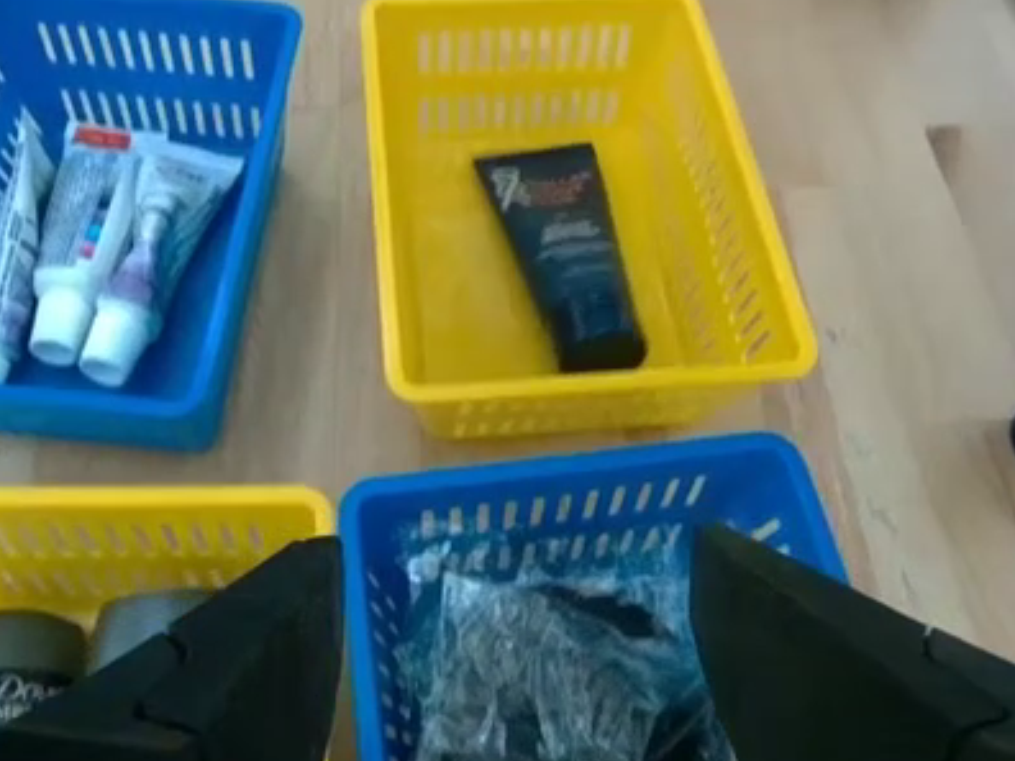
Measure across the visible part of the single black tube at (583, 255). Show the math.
Real size: about 3.4 cm
Edge pixels: (521, 272), (620, 246)
Apparent size = sqrt((620 - 521)^2 + (272 - 246)^2) = 102 px
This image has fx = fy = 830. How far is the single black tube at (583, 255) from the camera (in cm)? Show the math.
Distance = focal length * real size / apparent size = 830 * 3.4 / 102 = 27.7 cm
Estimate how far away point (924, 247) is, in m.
0.306
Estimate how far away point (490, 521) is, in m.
0.206
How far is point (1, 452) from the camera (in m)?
0.259
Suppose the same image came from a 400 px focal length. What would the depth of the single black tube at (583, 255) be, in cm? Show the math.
Distance = focal length * real size / apparent size = 400 * 3.4 / 102 = 13.3 cm
